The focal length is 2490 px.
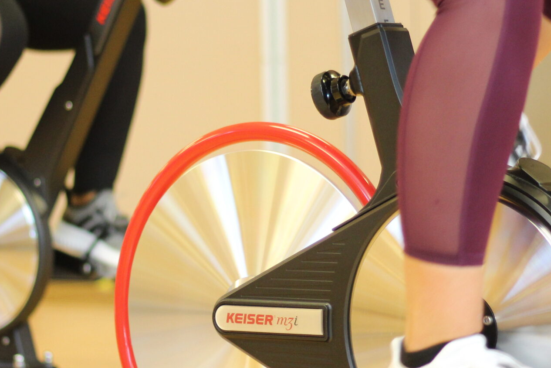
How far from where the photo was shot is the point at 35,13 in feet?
15.0

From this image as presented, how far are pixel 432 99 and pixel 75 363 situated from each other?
350 centimetres

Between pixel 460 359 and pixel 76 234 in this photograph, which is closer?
pixel 460 359

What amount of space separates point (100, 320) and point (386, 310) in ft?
15.2

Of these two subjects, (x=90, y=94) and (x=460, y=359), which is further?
(x=90, y=94)

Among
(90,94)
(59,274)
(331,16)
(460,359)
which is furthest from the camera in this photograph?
(331,16)

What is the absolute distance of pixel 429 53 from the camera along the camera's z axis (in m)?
2.01

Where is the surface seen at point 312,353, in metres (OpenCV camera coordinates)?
(0.04, 0.17, 2.48)

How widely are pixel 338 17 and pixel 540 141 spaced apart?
767mm

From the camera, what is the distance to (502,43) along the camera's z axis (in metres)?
1.95

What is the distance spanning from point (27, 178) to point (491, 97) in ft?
8.49

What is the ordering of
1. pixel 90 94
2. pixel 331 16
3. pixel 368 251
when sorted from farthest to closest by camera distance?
pixel 331 16, pixel 90 94, pixel 368 251

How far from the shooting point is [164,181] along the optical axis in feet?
9.76

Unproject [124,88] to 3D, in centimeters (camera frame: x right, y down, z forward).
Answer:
(-28, -18, 465)

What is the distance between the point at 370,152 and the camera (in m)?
7.94

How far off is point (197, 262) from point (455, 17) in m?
0.95

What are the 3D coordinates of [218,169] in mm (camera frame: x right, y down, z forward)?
(-67, -17, 2906)

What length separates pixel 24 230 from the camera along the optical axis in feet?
14.4

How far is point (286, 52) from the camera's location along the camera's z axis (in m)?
8.30

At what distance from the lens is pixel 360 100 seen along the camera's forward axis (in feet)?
25.8

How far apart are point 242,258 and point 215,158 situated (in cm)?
15

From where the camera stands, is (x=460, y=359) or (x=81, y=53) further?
(x=81, y=53)

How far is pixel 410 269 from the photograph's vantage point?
201 centimetres
